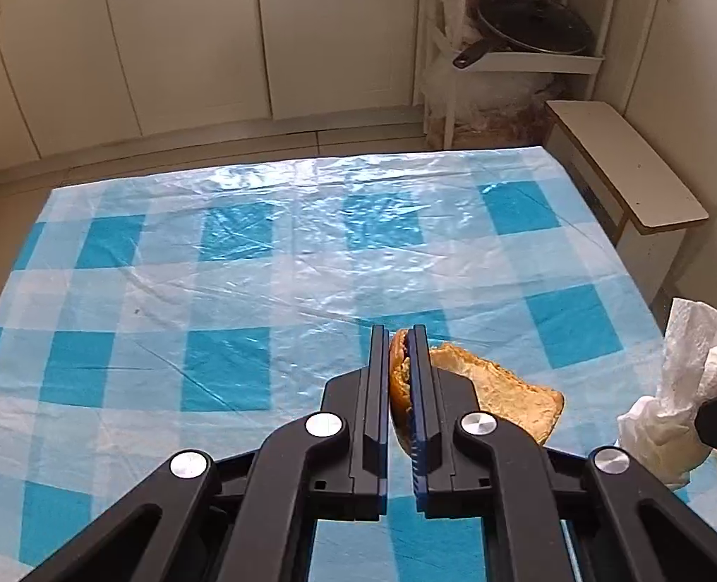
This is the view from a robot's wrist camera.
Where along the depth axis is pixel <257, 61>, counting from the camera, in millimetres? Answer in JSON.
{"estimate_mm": 907}

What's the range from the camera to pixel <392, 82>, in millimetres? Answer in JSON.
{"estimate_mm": 1004}

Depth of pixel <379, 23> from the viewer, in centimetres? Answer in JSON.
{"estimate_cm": 86.5}

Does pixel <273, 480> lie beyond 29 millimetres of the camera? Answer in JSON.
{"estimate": true}

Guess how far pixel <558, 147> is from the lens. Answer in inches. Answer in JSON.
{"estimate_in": 30.6}

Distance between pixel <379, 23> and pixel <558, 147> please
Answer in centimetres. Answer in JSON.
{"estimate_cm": 49.8}

